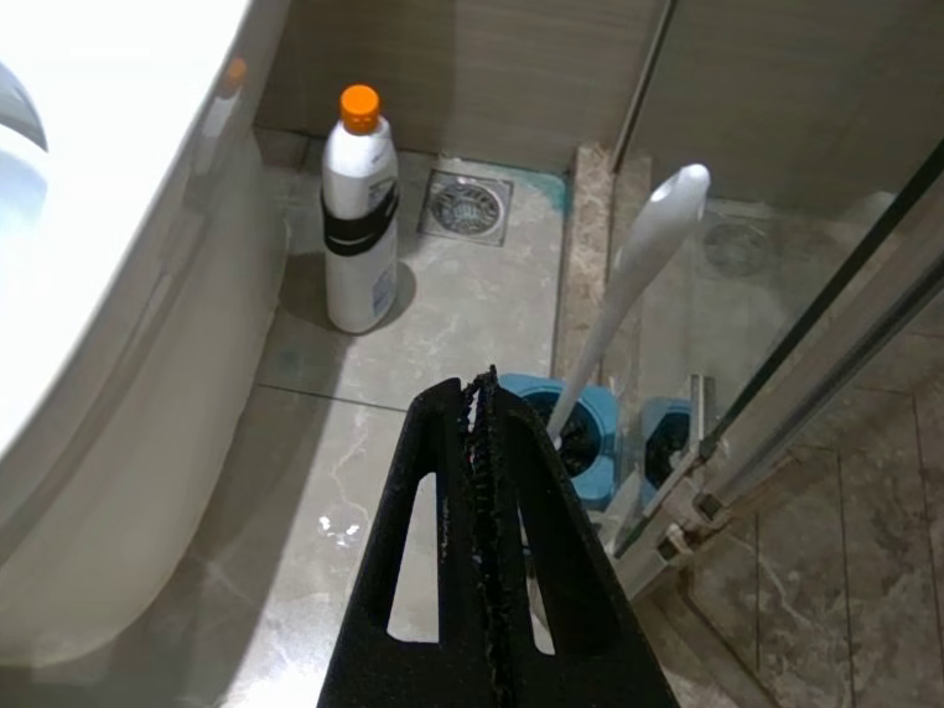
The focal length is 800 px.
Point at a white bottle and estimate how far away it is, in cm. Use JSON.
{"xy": [357, 159], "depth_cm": 66.7}
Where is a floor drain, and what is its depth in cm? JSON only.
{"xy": [467, 199], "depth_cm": 96.3}
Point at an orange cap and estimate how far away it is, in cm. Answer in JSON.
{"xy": [357, 103], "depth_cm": 64.2}
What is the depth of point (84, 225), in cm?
39.8
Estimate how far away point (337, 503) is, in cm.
77.4
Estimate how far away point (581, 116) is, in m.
0.910
